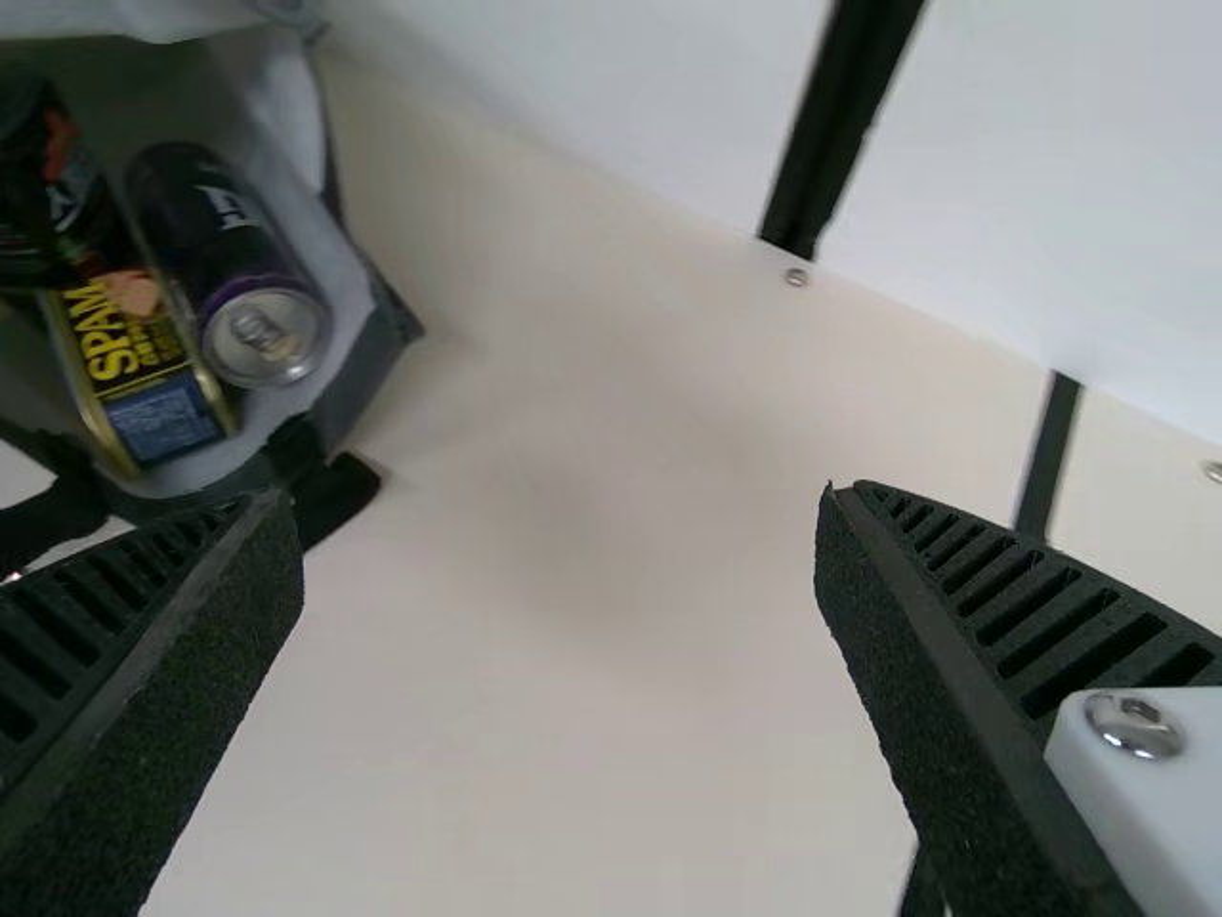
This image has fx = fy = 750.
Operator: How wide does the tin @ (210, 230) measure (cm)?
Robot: Side to side, the width of the tin @ (210, 230) is about 5.3 cm.
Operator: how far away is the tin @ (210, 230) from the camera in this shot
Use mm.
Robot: The distance between the lens and the tin @ (210, 230) is 348 mm.
